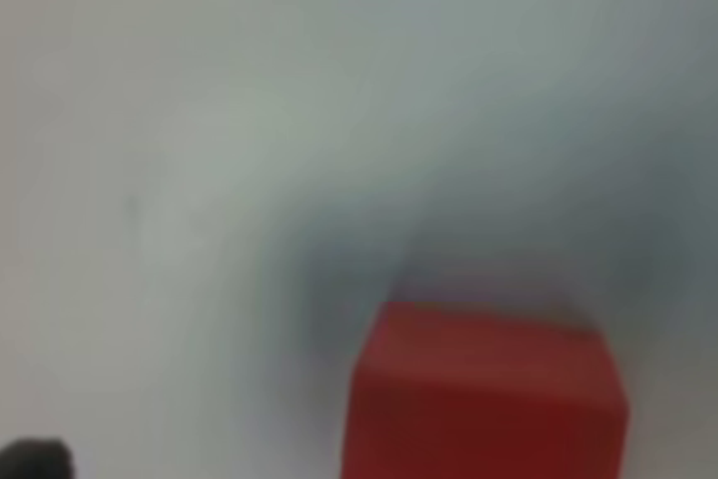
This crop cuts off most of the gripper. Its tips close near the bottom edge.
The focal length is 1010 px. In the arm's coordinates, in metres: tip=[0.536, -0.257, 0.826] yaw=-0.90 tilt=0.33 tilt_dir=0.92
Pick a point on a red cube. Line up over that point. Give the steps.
Red cube: at (478, 463)
Spot straight below the gripper: (470, 417)
Error right in the image ≈ 0.001 m
Error up in the image ≈ -0.006 m
Image right, in the arm's axes = (cos(yaw), sin(yaw)) = (cos(-0.90), sin(-0.90)) = (0.622, -0.783)
Image up, in the arm's axes = (-sin(yaw), cos(yaw)) = (0.783, 0.622)
Move = error right × image right + error up × image up = 0.001 × (0.622, -0.783) + (-0.006) × (0.783, 0.622) = (-0.004, -0.005) m
Goal = tip + move = (0.536, -0.257) + (-0.004, -0.005) = (0.532, -0.262) m
Length of the move = √((-0.004)² + (-0.005)²) = 0.006 m
Lined up before the move (within 0.02 m)? 0.006 < 0.02, so yes
